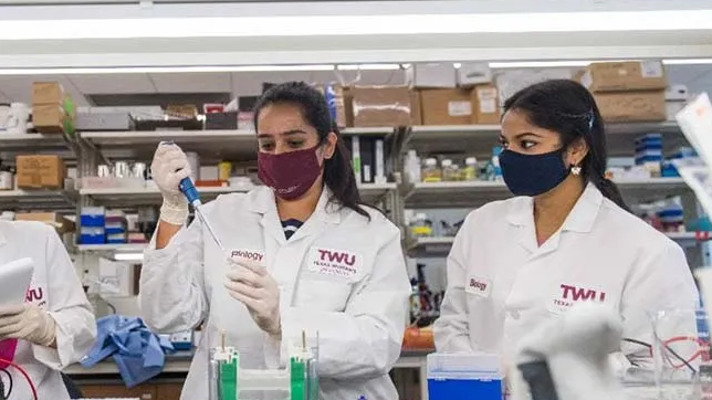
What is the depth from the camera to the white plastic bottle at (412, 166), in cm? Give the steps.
Opposite edges: (412, 149), (412, 183)
Physical span across the view ≈ 20.4 cm
Apparent span = 183 - 149 = 34 px
Focal length ≈ 660 px
Depth = focal length × physical span / apparent span = 660 × 20.4 / 34 = 396.0 cm
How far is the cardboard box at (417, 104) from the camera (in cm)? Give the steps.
Opposite edges: (416, 89), (417, 125)
Physical span across the view ≈ 21.6 cm
Apparent span = √((417 - 416)² + (125 - 89)²) = 36 px
Depth = focal length × physical span / apparent span = 660 × 21.6 / 36 = 396.0 cm
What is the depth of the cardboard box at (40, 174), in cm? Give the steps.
Opposite edges: (15, 171), (65, 171)
Physical span across the view ≈ 28.2 cm
Apparent span = 65 - 15 = 50 px
Depth = focal length × physical span / apparent span = 660 × 28.2 / 50 = 372.2 cm
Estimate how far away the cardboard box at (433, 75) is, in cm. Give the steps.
Opposite edges: (409, 73), (456, 73)
Physical span across the view ≈ 28.2 cm
Apparent span = 456 - 409 = 47 px
Depth = focal length × physical span / apparent span = 660 × 28.2 / 47 = 396.0 cm
